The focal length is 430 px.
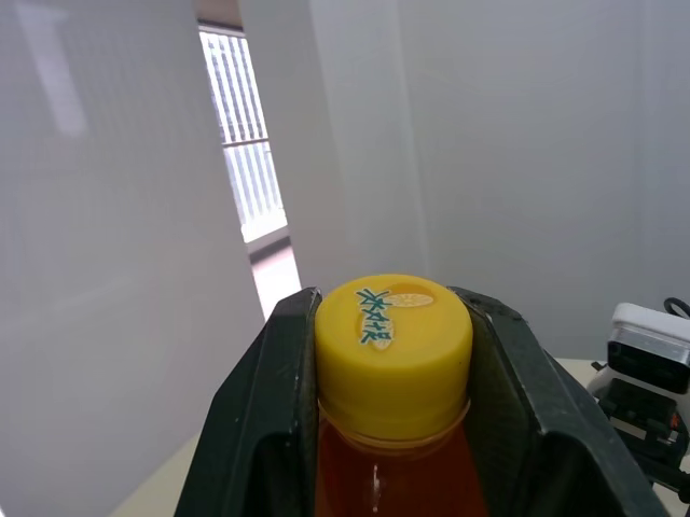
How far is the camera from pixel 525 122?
0.817 m

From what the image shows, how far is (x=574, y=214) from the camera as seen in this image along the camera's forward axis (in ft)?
2.725

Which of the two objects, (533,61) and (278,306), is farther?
(533,61)

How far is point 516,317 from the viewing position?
7.8 cm

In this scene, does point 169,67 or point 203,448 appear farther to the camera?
point 169,67

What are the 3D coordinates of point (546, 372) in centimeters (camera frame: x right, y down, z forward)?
(3.0, 1.8, 6.5)

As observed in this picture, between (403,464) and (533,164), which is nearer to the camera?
(403,464)

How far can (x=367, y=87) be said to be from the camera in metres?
0.889

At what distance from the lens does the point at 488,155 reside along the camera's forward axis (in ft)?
2.800

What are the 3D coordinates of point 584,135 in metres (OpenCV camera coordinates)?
(0.449, -0.231, 0.798)

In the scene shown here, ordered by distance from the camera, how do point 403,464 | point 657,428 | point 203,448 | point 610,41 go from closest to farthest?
point 203,448, point 403,464, point 657,428, point 610,41

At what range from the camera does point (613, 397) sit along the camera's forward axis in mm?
240

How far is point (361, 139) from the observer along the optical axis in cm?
93.5

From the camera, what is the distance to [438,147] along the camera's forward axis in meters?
0.881

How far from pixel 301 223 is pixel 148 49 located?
471 millimetres

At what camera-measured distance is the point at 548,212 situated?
0.847m

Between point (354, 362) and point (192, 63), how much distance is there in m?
0.937

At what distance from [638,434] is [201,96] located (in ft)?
2.960

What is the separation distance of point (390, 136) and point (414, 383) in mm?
886

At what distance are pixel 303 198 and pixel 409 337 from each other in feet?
3.106

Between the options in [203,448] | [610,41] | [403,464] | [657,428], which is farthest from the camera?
[610,41]

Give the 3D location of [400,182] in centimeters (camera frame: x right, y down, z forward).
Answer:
(11.7, -16.4, 93.2)

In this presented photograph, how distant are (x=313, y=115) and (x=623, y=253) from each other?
685 millimetres
